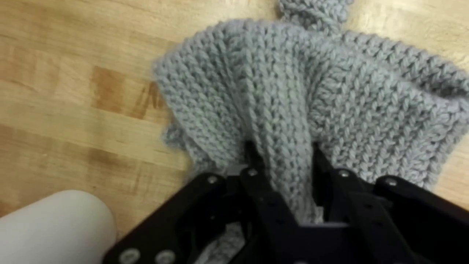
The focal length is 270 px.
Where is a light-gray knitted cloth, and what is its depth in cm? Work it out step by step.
Position in the image: (287, 83)
Opposite edges: (171, 145), (456, 66)
Span in the image = sqrt((456 - 171)^2 + (145 - 66)^2) = 296 px
Physical span: about 17.6 cm
Depth = focal length * physical span / span in the image = 270 * 17.6 / 296 = 16.1 cm
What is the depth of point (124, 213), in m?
0.187
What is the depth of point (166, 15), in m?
0.165
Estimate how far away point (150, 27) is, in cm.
16.7
